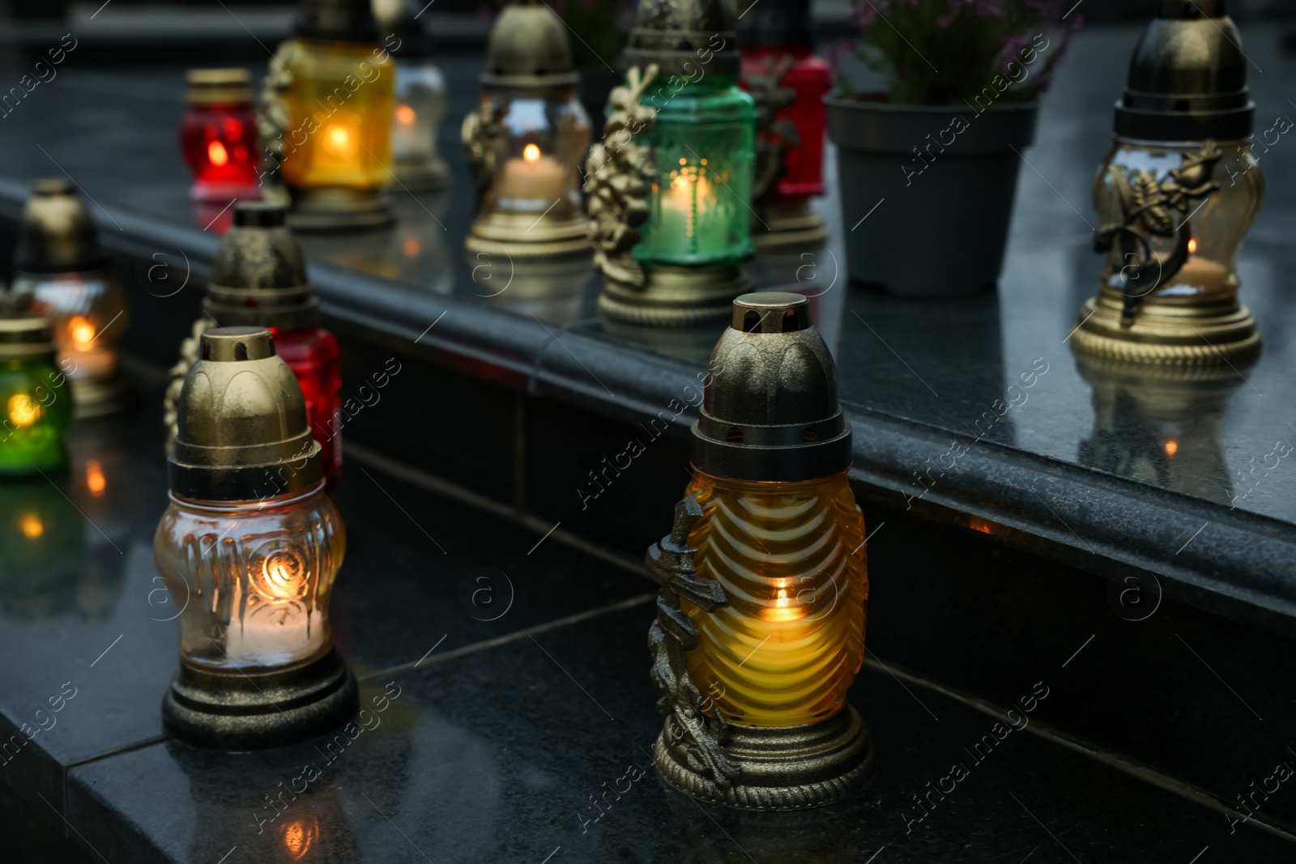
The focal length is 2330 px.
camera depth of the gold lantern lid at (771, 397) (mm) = 1054
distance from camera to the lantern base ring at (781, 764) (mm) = 1107
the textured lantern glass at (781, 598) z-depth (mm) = 1085
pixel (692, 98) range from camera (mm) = 1421
